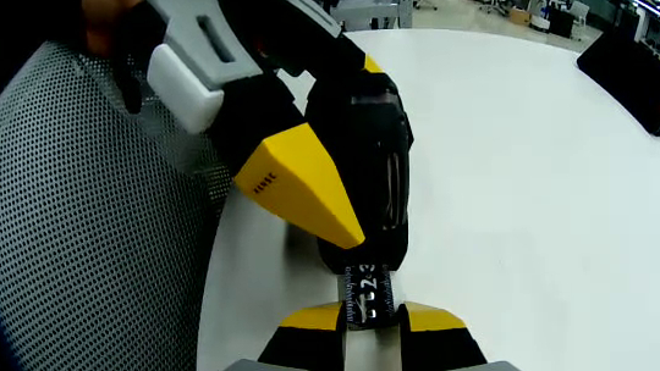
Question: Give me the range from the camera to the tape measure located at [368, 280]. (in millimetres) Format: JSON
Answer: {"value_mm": 123}

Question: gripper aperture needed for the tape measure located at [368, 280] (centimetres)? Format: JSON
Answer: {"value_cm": 2.3}

